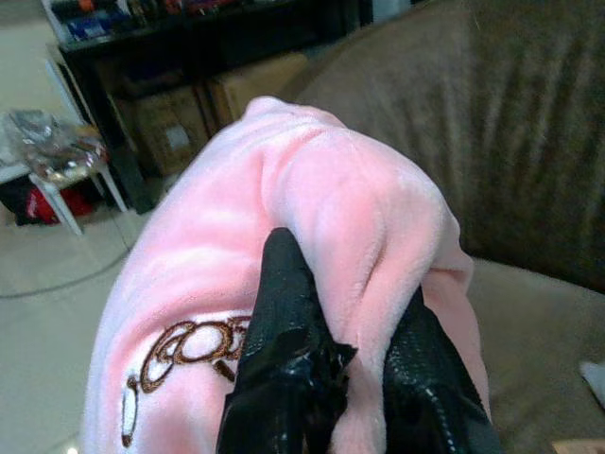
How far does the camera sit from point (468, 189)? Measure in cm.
around 52.6 cm
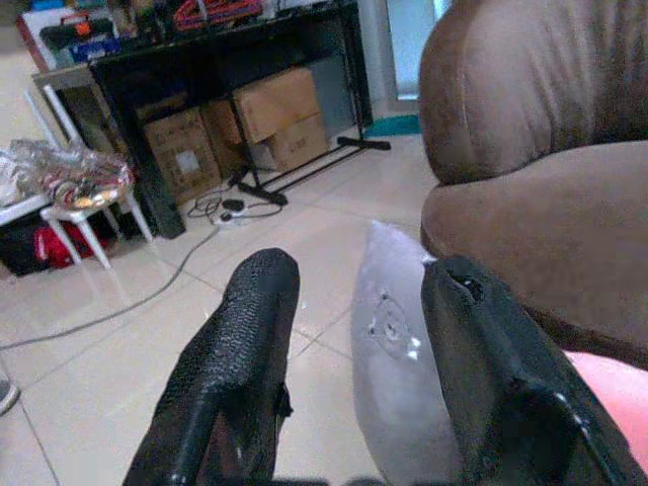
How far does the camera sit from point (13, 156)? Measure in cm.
around 155.5 cm
